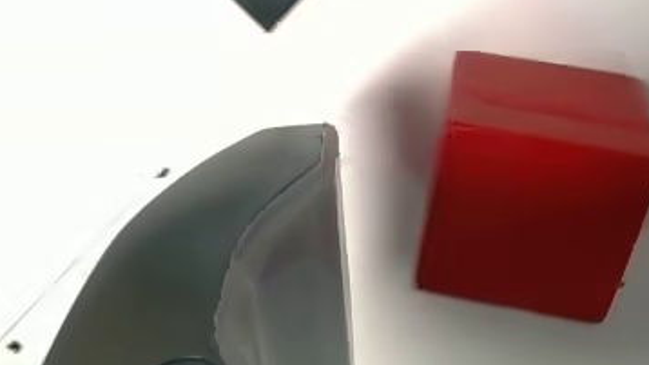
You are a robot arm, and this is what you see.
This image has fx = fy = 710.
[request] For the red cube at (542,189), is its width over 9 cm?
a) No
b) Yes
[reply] a
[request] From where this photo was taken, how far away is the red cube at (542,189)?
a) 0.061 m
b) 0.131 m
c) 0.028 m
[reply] b
